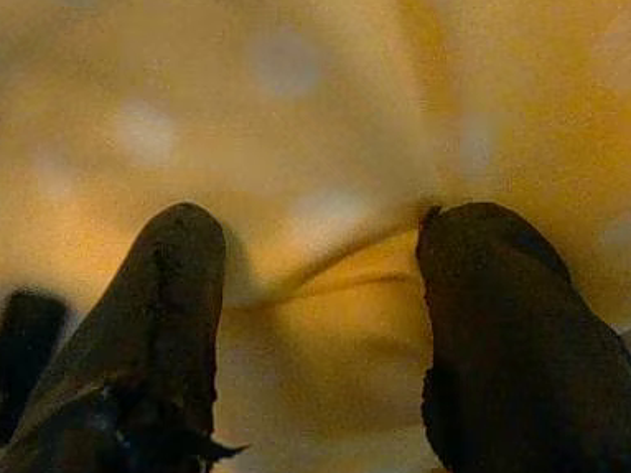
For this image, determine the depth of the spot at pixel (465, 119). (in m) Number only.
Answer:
0.091
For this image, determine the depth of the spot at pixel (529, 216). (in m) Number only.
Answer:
0.094
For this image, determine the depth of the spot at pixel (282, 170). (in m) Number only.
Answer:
0.100
